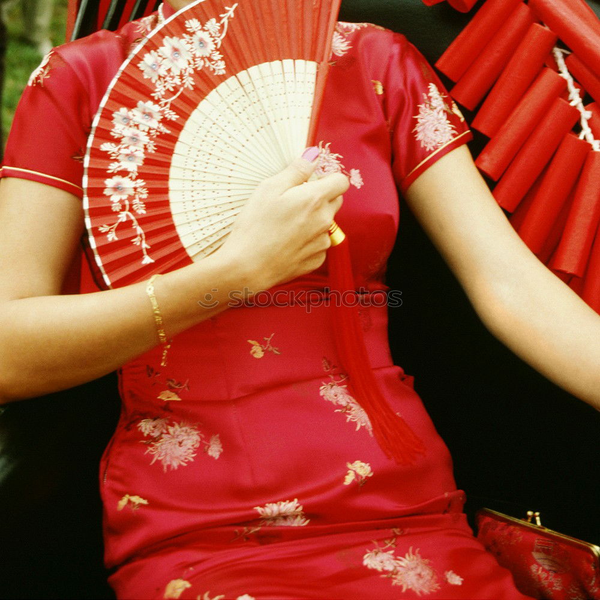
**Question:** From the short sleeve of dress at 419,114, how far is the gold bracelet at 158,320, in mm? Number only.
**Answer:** 321

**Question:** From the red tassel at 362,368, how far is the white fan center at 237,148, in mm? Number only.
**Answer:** 232

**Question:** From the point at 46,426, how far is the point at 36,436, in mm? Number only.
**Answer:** 17

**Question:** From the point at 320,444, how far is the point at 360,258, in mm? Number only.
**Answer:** 180

